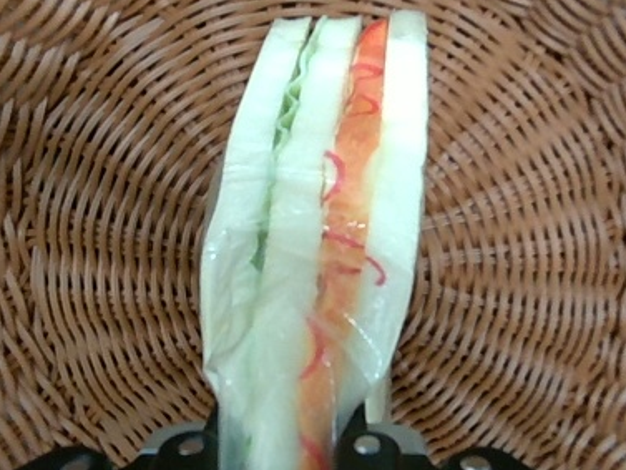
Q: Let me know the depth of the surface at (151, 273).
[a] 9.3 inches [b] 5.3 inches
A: a
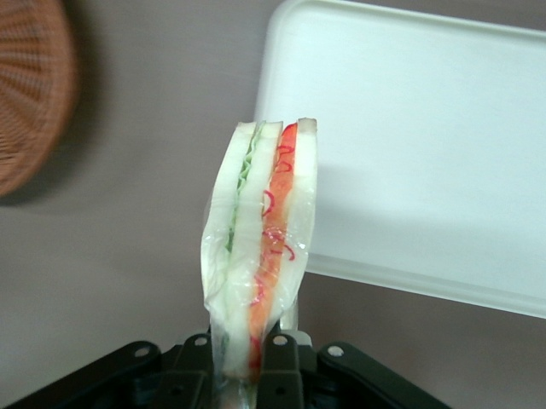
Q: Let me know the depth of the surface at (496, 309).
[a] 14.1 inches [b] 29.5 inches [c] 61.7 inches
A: a
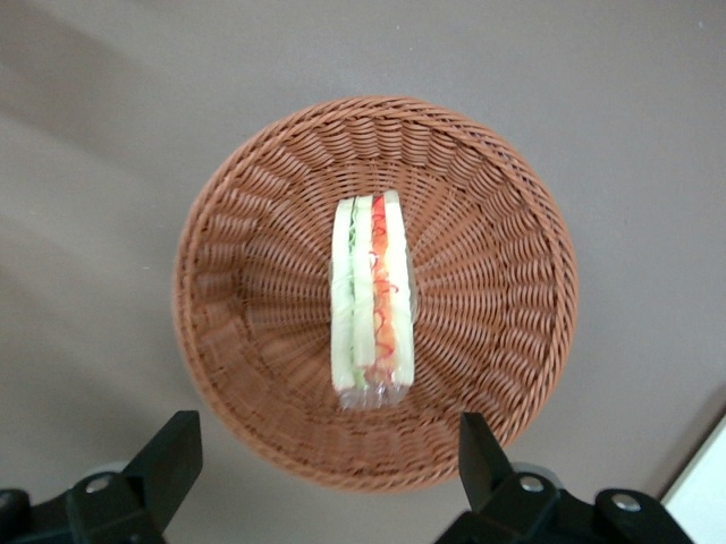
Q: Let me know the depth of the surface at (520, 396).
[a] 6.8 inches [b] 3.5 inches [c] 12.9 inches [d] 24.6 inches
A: c
